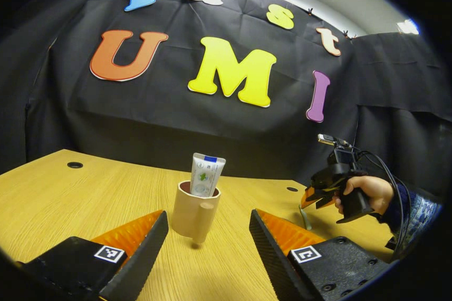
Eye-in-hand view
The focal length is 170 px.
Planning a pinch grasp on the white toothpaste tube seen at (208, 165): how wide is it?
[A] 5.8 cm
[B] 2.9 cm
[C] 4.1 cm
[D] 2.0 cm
[C]
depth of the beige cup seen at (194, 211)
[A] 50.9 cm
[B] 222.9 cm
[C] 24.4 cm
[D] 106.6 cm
[C]
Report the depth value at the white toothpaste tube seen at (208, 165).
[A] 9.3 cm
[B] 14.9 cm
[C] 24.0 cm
[C]
